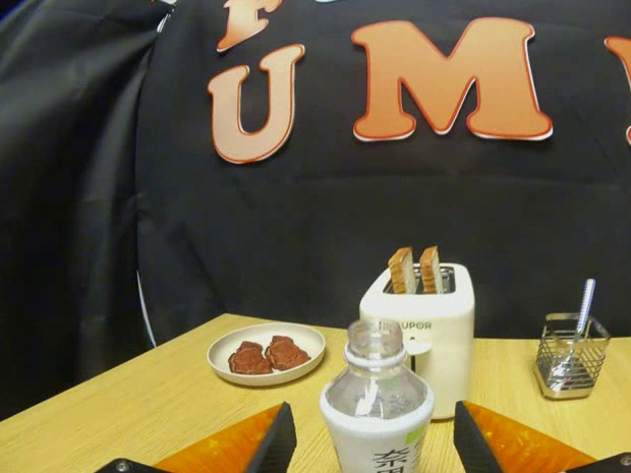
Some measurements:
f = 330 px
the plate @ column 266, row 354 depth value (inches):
19.0
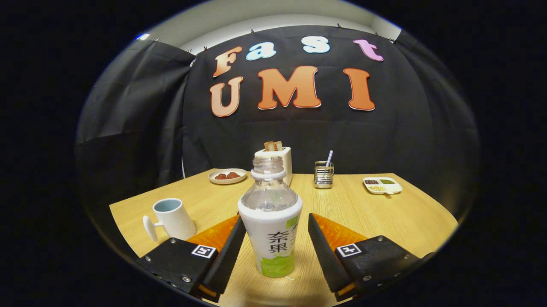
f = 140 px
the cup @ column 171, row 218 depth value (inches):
7.5
